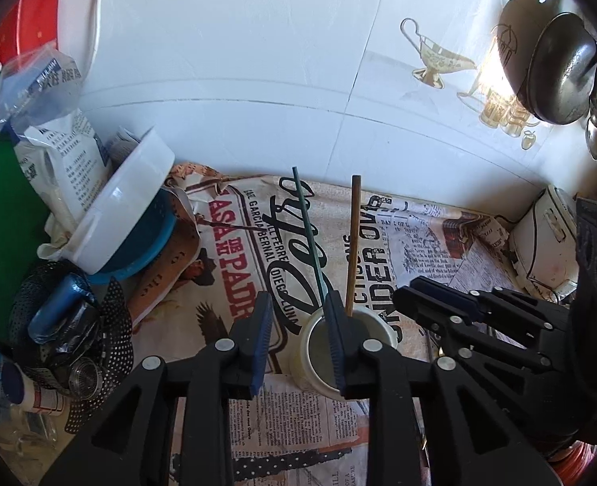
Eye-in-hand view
[INFO] the cup located at (321, 356) camera depth: 20.9 cm.
[INFO] viewer distance to the surface at (408, 118): 29.0 cm.
[INFO] the surface at (213, 119) camera depth: 28.3 cm.
[INFO] how much farther the surface at (485, 174) is than the surface at (149, 329): 11.7 cm.
